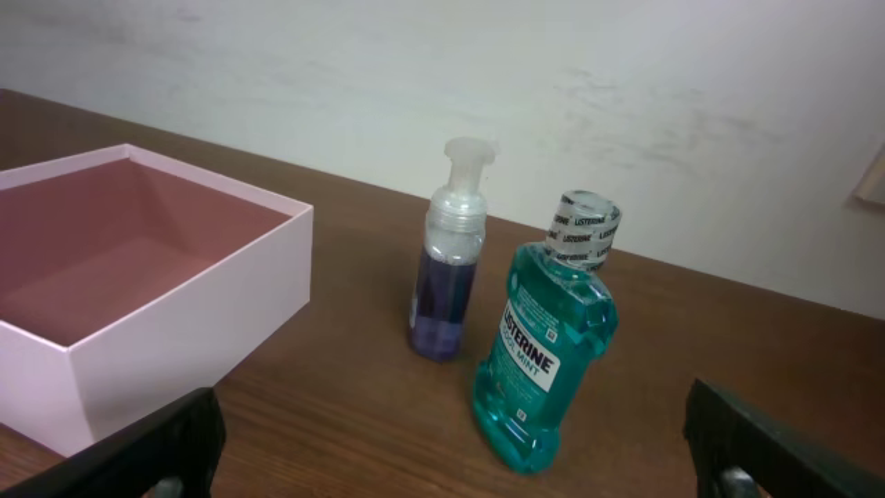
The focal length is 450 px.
the teal mouthwash bottle sideways correction	61 millimetres to the right
the teal mouthwash bottle forward offset from the fingertips along the approach axis	121 millimetres
